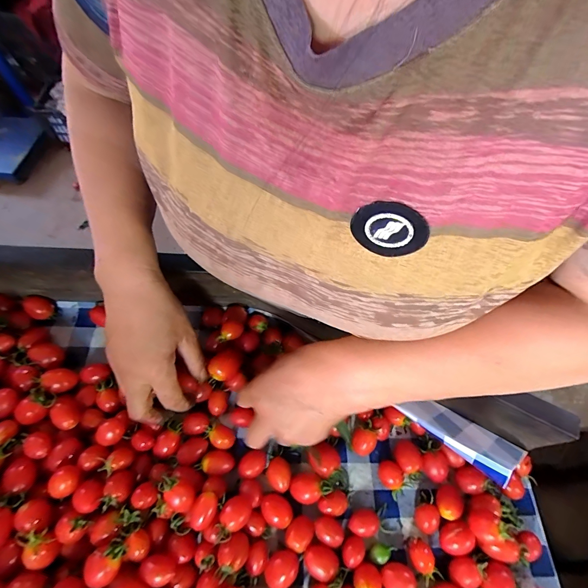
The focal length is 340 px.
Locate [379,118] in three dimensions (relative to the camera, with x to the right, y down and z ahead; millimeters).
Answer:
(37, -76, 147)

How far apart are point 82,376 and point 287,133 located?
0.342 m

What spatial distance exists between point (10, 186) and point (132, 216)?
196.3 cm

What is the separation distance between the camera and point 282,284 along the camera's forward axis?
226mm

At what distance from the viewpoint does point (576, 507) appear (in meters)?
0.419

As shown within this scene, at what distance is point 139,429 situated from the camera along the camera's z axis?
1.128ft

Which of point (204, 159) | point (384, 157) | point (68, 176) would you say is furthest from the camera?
point (68, 176)

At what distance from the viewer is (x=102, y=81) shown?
11.10 inches

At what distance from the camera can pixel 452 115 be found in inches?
5.52

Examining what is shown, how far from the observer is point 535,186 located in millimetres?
142

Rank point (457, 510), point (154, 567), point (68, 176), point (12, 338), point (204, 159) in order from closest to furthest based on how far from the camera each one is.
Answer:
point (204, 159) < point (154, 567) < point (457, 510) < point (12, 338) < point (68, 176)

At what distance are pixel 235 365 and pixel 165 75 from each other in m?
0.263

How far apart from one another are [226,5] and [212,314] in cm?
31.1

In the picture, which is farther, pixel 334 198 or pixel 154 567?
pixel 154 567

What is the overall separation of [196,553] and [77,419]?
17.2cm

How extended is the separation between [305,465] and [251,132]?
313 mm

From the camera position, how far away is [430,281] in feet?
0.599

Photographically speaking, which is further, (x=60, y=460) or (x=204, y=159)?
(x=60, y=460)

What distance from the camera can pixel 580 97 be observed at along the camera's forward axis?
0.401 ft

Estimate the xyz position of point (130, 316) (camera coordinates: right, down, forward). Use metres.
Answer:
(-0.146, 0.020, 0.310)

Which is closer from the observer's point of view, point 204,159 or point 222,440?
point 204,159

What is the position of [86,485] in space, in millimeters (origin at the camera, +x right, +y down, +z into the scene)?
(-181, 167, 305)

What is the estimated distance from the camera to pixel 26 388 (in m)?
0.355
